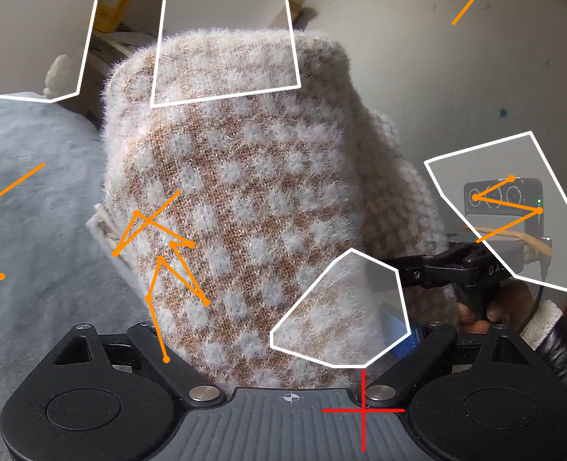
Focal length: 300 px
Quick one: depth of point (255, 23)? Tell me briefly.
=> 4.4 ft.
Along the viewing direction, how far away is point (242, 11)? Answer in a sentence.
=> That's 4.4 ft.
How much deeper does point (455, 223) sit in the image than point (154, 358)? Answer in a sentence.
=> That's about 4.7 ft.
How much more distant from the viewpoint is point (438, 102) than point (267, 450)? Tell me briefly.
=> Close to 4.2 ft.
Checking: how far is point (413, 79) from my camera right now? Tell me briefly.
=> 4.3 ft from the camera.
